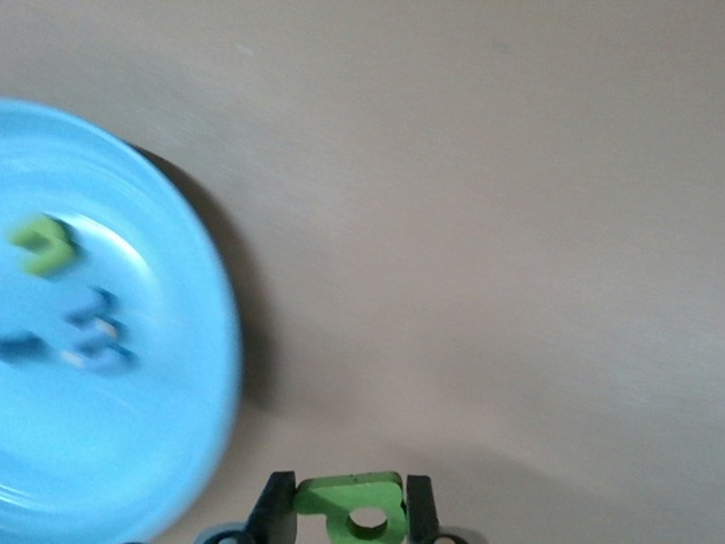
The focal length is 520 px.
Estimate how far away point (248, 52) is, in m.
0.222
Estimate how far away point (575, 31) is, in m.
0.211
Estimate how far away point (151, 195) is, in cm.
21.6
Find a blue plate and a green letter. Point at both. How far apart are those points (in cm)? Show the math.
Blue plate: at (84, 456), depth ≈ 24.0 cm
Green letter: at (44, 247), depth ≈ 22.9 cm
Offset across the image ≈ 9.7 cm
Depth offset = 24.0 - 22.9 = 1.1 cm
Straight-line distance = √(offset across the image² + depth offset²) = √(9.7² + 1.1²) = 9.8 cm
